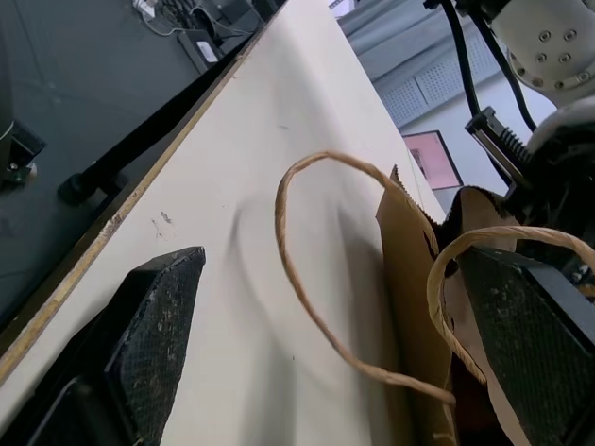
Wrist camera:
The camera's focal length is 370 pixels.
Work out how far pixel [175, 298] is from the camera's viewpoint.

0.079 m

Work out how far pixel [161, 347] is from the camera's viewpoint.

0.072 m

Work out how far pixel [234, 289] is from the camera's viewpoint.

0.134 m

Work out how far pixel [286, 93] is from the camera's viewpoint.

0.282 m

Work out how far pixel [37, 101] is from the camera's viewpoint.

0.858 m

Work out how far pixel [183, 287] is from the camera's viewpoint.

0.084 m

